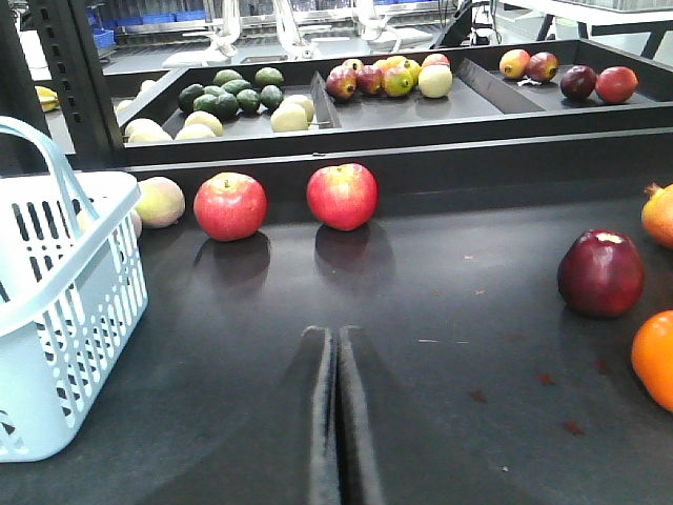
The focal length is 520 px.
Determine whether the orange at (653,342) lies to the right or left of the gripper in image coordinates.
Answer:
right
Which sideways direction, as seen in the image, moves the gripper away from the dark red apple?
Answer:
left
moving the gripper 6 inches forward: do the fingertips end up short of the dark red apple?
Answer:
Yep
